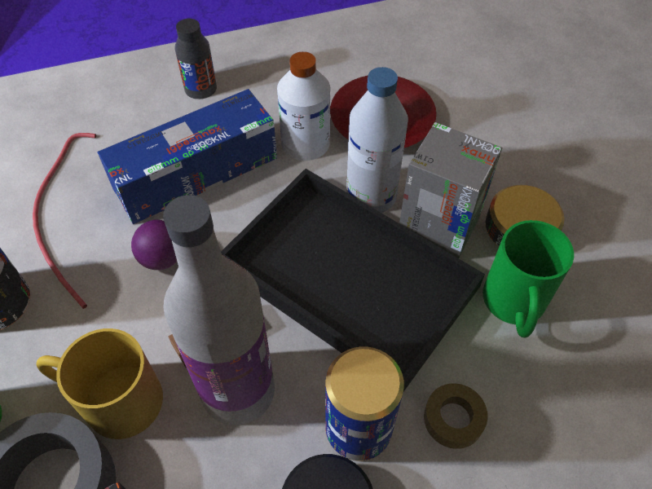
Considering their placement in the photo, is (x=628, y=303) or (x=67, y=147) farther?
(x=67, y=147)

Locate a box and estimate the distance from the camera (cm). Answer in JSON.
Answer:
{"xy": [190, 154], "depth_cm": 75.8}

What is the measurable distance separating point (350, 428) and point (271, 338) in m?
0.178

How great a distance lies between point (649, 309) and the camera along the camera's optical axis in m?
0.727

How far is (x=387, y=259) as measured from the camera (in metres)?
0.759

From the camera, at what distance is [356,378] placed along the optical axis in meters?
0.551

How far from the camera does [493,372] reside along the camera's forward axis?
685mm

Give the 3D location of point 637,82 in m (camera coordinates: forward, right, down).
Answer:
(0.929, 0.441, -0.229)

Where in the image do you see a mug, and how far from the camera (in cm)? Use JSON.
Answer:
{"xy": [521, 288], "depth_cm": 65.7}

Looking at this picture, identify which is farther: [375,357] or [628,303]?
[628,303]

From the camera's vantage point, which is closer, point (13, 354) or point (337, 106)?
point (13, 354)

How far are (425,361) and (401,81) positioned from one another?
41.2 cm

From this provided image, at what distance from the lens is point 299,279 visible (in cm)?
74.4

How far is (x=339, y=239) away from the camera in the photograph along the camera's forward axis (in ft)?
2.542

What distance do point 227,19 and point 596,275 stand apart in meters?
1.688

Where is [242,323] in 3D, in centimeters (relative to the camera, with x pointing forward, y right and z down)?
(50.2, -6.4, 6.1)

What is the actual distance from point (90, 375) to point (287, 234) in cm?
26.6

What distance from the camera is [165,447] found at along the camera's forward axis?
2.101ft

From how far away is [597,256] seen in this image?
30.14 inches
